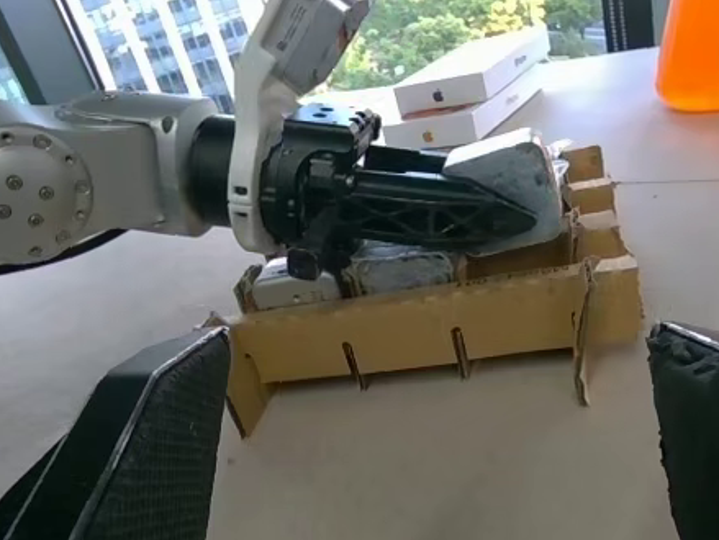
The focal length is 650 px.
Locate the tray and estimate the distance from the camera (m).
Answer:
(418, 341), 0.257 m

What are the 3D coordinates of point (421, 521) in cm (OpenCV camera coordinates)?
(1.9, 7.8, 19.6)

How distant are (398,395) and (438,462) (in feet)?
0.152

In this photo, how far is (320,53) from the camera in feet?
0.791

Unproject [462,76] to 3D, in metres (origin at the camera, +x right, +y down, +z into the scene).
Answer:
(0.083, -0.156, 0.528)

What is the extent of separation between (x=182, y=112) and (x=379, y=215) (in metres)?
0.092

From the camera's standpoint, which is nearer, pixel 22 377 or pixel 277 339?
pixel 277 339

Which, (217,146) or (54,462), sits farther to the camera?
(217,146)

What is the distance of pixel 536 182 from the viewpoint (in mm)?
237

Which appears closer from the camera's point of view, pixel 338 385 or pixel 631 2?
pixel 338 385

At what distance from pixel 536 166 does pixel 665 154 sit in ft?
0.676

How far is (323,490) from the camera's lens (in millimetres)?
222

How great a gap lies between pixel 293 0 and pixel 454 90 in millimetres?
327

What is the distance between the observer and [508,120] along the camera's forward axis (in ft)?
1.846

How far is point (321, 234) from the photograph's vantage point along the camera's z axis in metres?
0.253

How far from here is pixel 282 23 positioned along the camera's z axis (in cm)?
23.2

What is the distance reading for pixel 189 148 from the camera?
0.269 meters

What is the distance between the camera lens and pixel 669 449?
9.0cm
